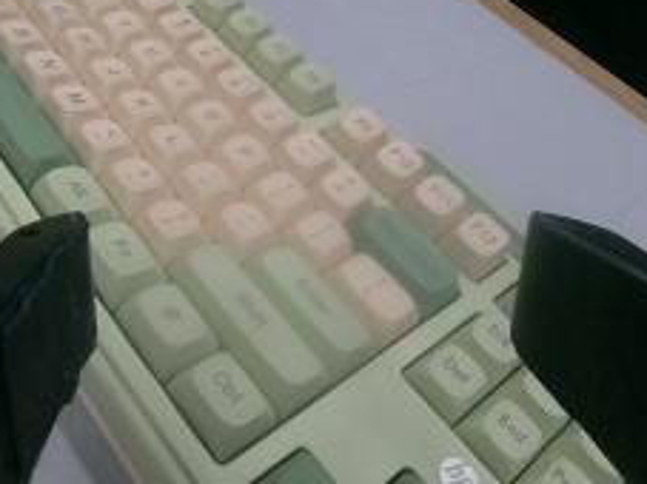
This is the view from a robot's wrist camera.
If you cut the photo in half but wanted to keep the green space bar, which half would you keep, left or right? left
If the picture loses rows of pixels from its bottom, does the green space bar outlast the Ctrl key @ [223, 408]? yes
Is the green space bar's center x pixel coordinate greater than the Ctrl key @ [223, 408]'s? no
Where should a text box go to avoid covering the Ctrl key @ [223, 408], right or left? right
